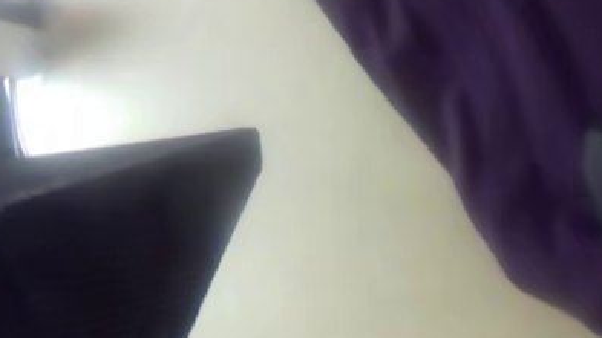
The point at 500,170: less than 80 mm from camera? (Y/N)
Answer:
N
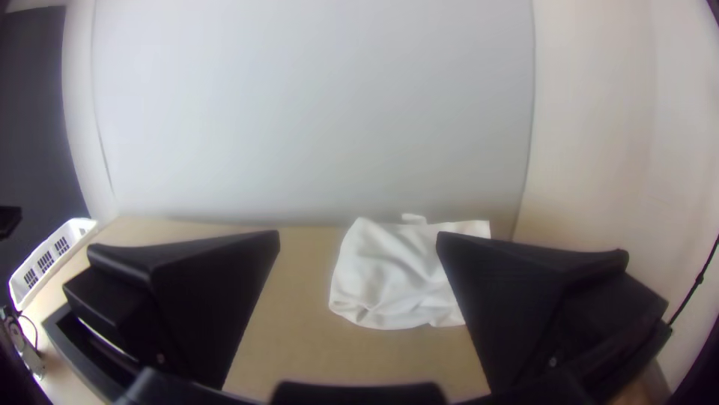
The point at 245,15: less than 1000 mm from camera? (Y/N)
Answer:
Y
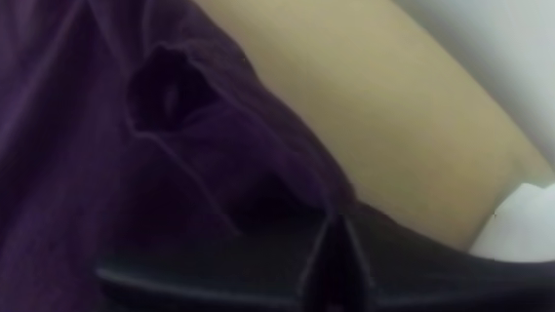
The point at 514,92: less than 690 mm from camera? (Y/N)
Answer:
Y
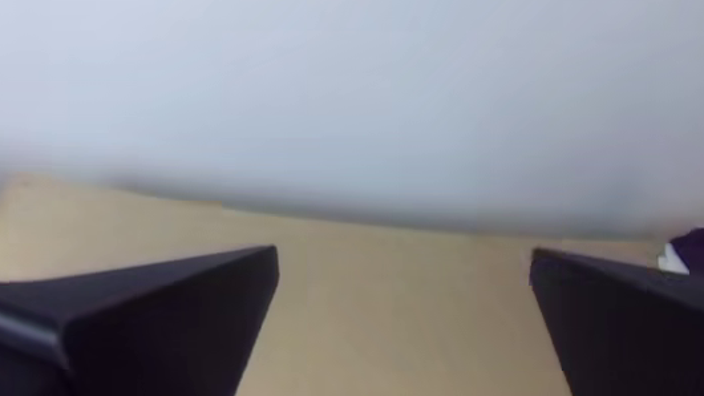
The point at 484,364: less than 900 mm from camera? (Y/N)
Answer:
Y
